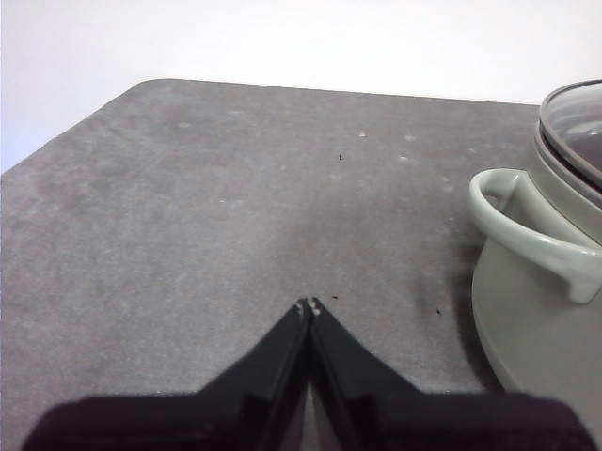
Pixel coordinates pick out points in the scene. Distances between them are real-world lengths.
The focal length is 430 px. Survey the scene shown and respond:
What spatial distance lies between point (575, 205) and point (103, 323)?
0.888ft

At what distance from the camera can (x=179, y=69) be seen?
0.74 m

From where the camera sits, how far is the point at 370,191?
444 millimetres

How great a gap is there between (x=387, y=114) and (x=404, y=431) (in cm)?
63.8

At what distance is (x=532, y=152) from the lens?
215mm

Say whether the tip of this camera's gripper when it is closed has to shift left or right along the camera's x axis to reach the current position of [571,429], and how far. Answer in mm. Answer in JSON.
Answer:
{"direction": "right", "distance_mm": 32}

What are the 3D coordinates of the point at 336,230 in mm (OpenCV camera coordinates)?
(25, 4, 379)

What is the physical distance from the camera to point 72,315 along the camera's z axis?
0.28 meters

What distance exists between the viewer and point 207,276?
319mm

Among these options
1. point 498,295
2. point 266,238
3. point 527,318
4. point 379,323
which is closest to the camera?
point 527,318

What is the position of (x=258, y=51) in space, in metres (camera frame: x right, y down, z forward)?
(-0.084, -0.294, 0.718)

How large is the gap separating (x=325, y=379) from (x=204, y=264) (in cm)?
25.4

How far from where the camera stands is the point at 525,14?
670 millimetres

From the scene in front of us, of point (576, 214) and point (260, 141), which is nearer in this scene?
point (576, 214)

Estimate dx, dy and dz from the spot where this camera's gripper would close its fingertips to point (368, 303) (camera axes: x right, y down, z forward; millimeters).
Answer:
(43, 29, 171)

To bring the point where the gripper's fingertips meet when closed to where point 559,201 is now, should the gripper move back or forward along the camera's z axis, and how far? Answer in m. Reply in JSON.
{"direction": "forward", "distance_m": 0.052}

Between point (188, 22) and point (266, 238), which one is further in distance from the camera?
point (188, 22)

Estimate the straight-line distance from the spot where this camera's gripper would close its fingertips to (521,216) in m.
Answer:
0.13

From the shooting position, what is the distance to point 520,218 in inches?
8.09

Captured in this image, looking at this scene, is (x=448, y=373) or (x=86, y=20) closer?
(x=448, y=373)

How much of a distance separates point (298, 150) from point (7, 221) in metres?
0.30

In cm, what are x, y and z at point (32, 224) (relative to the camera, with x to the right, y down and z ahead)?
(-23.4, -0.2, 36.4)

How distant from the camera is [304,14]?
685 millimetres

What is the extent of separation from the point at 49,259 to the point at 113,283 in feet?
0.20

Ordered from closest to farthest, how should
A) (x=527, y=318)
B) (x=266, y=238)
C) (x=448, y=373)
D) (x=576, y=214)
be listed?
(x=576, y=214) → (x=527, y=318) → (x=448, y=373) → (x=266, y=238)

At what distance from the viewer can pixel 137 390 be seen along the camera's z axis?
23.7 centimetres

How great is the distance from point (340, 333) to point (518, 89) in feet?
2.52
